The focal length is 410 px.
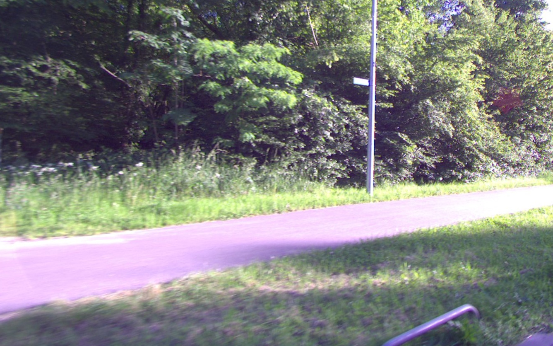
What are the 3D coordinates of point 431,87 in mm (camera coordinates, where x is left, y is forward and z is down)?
(-5537, 14132, -2934)

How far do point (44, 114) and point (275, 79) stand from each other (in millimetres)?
6536

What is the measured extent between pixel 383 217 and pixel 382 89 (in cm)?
568

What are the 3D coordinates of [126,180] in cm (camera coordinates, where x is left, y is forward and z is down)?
(328, 941, 14)

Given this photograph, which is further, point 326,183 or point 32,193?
point 326,183

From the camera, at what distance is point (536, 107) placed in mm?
20683

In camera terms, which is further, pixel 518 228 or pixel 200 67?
pixel 200 67

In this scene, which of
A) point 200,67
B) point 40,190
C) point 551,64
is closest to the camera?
point 40,190

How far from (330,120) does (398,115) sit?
423 centimetres

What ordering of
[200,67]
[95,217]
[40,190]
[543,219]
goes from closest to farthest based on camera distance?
1. [95,217]
2. [543,219]
3. [40,190]
4. [200,67]

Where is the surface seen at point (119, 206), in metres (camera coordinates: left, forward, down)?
(3.03, 8.34, 0.63)

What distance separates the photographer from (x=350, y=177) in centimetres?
1278

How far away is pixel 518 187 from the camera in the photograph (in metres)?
15.1

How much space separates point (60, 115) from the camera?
41.2 feet

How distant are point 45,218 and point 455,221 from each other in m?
7.44

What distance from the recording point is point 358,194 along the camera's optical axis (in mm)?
10654

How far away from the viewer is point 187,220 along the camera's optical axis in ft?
25.7

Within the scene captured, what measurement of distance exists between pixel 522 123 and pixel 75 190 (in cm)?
1768

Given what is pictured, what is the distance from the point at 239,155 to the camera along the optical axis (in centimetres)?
1252

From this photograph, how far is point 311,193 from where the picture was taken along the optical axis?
34.0 feet

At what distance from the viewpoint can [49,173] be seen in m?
11.0

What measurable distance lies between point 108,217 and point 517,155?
1677 centimetres

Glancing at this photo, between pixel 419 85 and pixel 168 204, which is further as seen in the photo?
pixel 419 85
